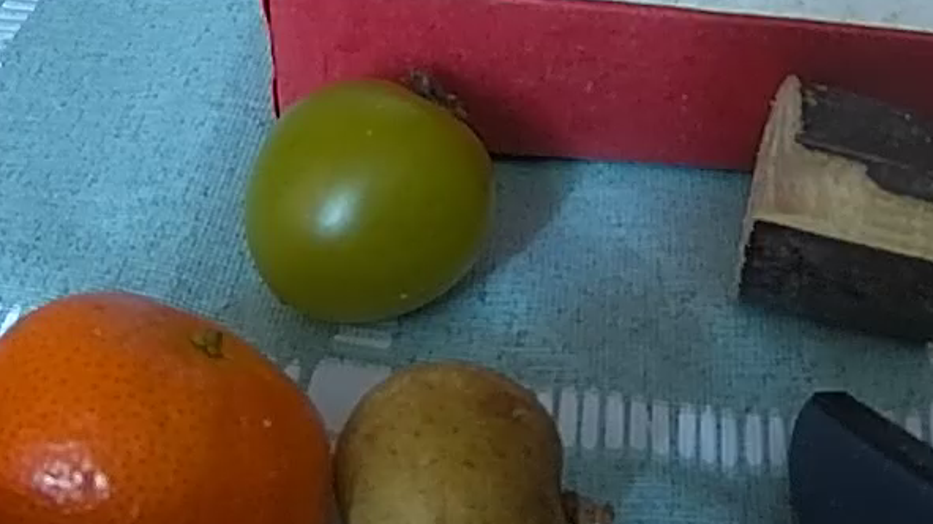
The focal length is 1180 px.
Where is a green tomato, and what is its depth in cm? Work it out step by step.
Position in the image: (370, 185)
Opposite edges: (314, 318), (418, 95)
Size in pixels = sqrt((418 - 314)^2 + (318 - 95)^2) = 246 px
Real size: about 3.4 cm
Distance from the camera = focal length * real size / size in pixels = 1180 * 3.4 / 246 = 16.3 cm
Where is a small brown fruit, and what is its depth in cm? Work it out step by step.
Position in the image: (449, 456)
Opposite edges: (340, 502), (560, 479)
Size in pixels = sqrt((560 - 340)^2 + (502 - 479)^2) = 221 px
Real size: about 2.4 cm
Distance from the camera = focal length * real size / size in pixels = 1180 * 2.4 / 221 = 12.8 cm
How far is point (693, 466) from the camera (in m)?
0.151
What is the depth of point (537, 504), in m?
0.123
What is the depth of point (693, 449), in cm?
15.4
